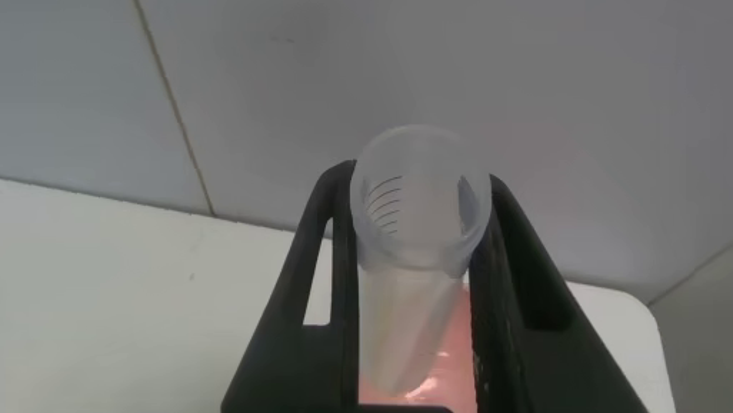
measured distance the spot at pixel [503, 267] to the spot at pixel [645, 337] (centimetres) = 35.4
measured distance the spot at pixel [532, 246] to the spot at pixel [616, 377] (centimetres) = 3.1
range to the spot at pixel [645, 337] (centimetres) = 37.1
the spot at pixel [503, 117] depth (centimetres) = 26.8
